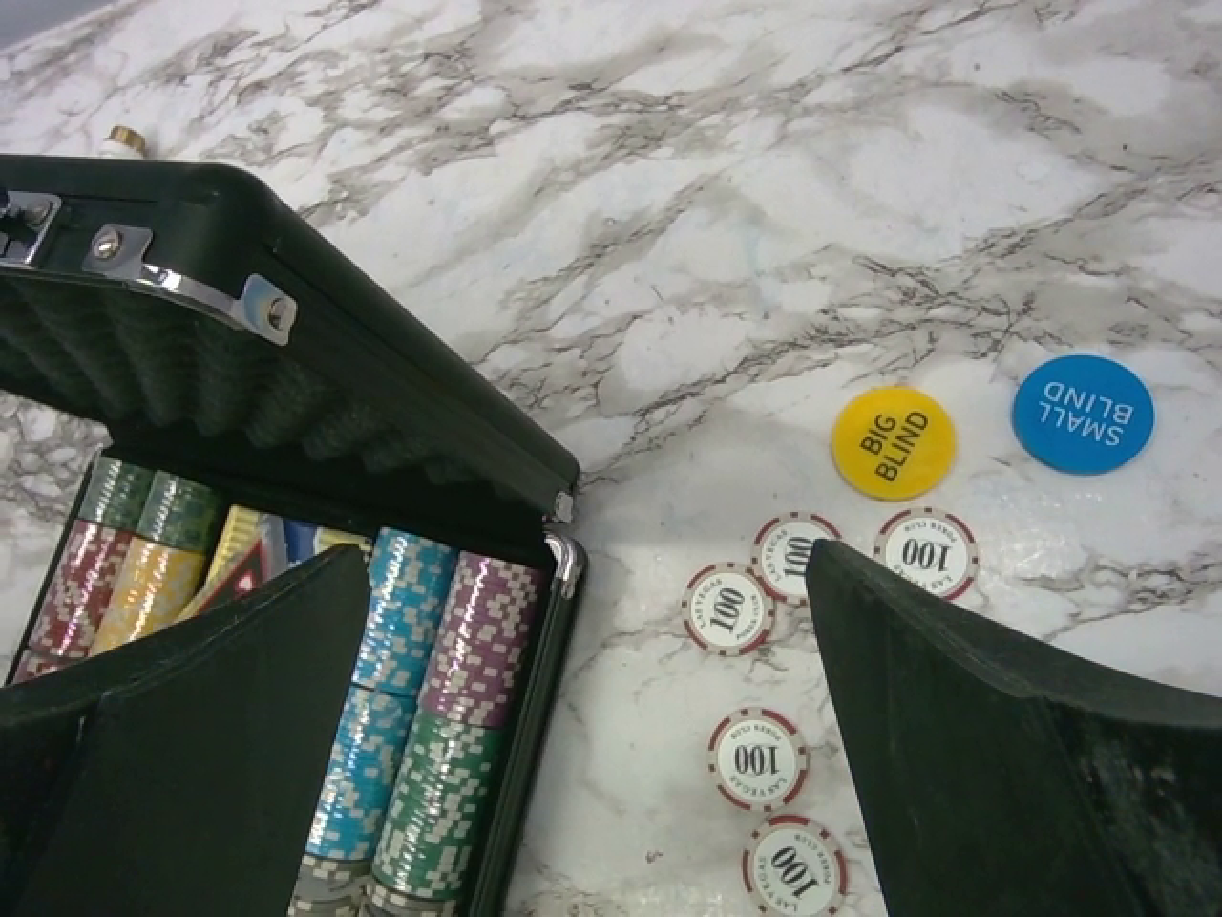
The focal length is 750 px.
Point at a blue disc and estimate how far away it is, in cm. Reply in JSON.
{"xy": [1083, 411], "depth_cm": 30.1}
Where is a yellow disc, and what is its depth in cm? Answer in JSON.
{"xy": [892, 438], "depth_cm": 32.3}
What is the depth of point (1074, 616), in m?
0.287
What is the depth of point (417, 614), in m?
0.326
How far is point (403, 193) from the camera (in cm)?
44.4
